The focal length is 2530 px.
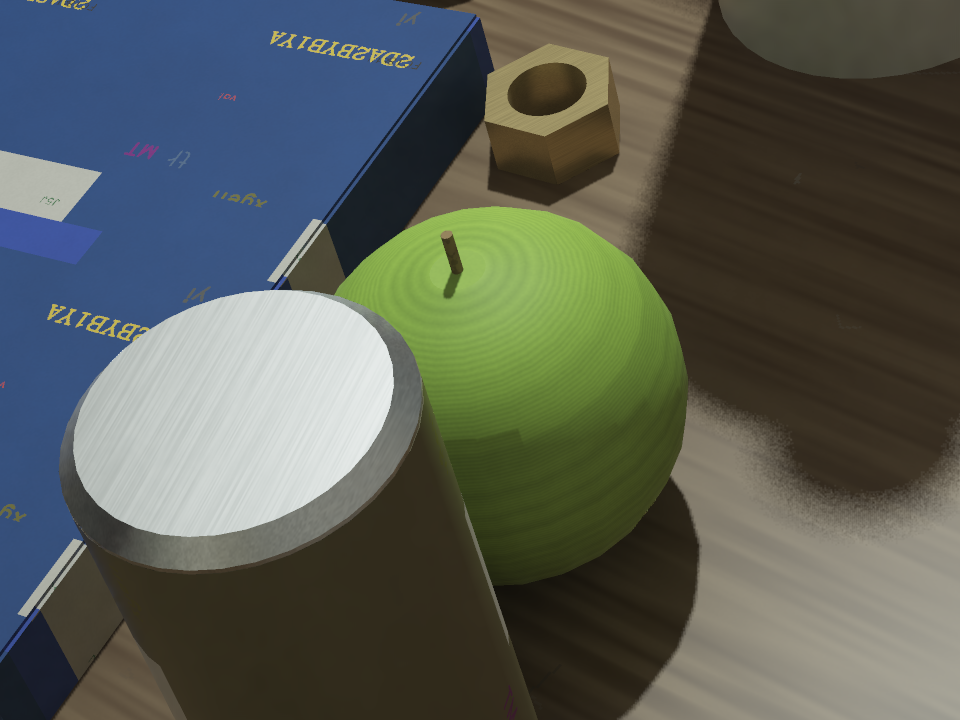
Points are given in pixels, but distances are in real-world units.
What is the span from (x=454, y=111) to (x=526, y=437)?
0.173 metres

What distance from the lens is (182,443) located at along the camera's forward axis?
0.438 m

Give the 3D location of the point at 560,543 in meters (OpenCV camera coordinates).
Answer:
(0.017, 0.038, 0.523)

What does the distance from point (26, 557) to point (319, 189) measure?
12.4cm

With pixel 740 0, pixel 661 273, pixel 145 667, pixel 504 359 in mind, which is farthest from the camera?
pixel 740 0

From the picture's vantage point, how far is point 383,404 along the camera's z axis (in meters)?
0.434

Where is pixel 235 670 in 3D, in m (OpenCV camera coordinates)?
(-0.043, 0.054, 0.441)

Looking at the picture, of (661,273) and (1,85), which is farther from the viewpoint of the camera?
(1,85)

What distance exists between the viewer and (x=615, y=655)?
540 millimetres

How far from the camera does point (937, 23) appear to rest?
640mm

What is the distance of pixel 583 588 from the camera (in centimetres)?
55.5

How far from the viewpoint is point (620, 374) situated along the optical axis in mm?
516

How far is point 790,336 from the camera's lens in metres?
0.594

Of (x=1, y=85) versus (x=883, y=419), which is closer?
(x=883, y=419)

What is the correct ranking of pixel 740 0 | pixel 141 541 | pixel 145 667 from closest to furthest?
pixel 141 541
pixel 145 667
pixel 740 0

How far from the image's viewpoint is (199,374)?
449 mm

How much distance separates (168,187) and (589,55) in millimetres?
114

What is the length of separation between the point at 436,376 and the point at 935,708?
0.122 m

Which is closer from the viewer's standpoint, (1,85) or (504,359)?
(504,359)

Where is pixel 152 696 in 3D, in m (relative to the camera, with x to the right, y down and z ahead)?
(-0.073, 0.075, 0.560)

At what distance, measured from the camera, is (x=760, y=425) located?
0.577m

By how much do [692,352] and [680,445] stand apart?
59mm

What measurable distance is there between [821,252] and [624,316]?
106mm
